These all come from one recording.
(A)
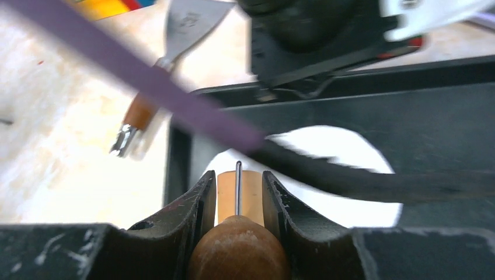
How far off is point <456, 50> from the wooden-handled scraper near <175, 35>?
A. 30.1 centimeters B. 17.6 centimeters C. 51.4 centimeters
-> A
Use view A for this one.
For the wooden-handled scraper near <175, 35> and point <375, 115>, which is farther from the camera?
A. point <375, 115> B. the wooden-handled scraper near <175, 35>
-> B
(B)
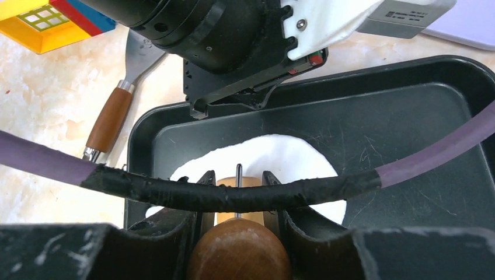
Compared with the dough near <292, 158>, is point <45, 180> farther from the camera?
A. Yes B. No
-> A
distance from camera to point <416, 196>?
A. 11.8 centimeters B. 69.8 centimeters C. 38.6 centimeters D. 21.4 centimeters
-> D
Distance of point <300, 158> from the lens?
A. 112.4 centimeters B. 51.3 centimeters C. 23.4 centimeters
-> C
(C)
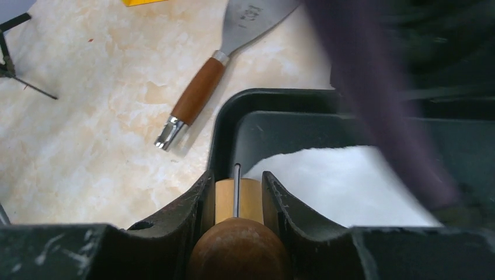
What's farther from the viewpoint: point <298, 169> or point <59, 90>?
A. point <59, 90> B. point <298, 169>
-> A
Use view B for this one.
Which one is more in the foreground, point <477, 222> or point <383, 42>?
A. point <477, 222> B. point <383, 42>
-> A
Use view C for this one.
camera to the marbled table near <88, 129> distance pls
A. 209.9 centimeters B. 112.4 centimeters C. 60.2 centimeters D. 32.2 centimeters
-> D
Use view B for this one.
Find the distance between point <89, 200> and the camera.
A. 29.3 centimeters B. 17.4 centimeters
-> A
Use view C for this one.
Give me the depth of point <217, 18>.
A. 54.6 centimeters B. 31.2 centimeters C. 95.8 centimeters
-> B
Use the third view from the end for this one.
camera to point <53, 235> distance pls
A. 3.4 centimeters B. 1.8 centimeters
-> A
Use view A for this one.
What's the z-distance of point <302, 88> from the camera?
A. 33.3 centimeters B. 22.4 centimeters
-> B
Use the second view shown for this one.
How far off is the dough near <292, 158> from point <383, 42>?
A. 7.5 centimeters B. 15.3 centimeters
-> B
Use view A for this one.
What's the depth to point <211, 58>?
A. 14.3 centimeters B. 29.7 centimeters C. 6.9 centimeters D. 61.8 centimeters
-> B
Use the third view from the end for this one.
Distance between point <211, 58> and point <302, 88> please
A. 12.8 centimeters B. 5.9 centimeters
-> A
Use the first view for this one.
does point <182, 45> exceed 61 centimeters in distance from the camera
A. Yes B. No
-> B
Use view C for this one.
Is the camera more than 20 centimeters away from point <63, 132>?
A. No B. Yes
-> B
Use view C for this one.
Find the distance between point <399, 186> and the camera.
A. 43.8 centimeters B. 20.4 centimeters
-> B
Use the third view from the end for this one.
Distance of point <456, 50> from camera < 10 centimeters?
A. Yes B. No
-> B
